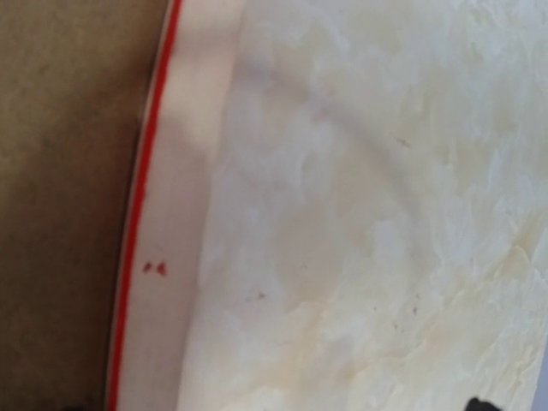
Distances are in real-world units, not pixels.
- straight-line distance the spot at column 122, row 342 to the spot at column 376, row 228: 9.4 centimeters
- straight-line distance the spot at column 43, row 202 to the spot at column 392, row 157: 11.5 centimeters
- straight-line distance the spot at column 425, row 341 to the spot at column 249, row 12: 15.2 centimeters
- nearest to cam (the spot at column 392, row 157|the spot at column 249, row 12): the spot at column 249, row 12
